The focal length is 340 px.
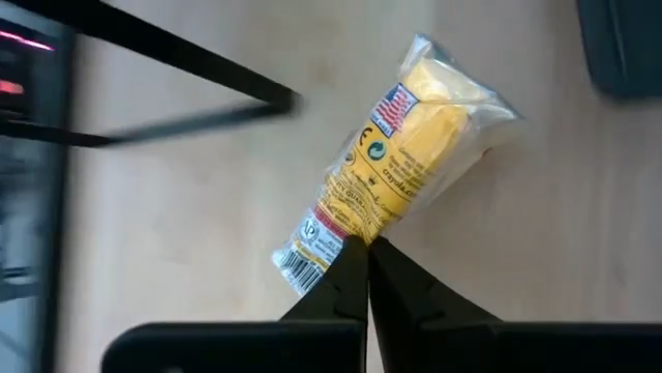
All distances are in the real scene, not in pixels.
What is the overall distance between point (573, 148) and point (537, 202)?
0.021 m

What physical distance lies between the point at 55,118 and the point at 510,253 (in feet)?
1.169

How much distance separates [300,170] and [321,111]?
0.101 feet

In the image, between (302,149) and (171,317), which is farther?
(171,317)

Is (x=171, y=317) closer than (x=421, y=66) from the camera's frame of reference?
No

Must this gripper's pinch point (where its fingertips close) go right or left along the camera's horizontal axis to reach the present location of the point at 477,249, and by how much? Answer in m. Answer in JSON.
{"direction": "right", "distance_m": 0.044}

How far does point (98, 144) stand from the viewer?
0.270 meters

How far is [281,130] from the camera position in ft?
0.575

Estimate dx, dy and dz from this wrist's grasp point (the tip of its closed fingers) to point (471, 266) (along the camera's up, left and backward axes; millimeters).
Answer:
(-10, -42, -16)

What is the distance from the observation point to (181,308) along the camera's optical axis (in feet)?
0.683

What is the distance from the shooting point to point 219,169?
0.647 ft

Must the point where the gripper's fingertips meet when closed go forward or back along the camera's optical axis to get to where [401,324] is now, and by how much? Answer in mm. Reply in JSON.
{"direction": "back", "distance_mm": 42}

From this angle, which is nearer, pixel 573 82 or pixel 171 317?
pixel 573 82

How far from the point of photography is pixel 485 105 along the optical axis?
0.286ft

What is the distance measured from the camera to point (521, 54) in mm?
121

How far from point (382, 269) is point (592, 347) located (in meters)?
0.049

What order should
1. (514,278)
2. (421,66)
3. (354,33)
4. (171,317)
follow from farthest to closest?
(171,317), (354,33), (514,278), (421,66)

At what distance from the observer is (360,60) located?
0.154 metres

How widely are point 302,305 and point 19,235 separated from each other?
0.353m

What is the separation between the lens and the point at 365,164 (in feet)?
0.333

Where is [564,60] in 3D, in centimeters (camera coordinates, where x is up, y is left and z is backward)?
(4.4, -7.9, -11.4)

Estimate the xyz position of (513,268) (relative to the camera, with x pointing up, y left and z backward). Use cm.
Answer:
(-2.8, -6.4, -11.9)

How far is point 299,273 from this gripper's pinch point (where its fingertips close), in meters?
0.025

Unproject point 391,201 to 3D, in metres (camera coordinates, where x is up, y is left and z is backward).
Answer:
(-0.003, -0.017, -0.097)

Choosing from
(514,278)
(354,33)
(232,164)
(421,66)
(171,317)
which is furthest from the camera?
(171,317)

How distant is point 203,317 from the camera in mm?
198
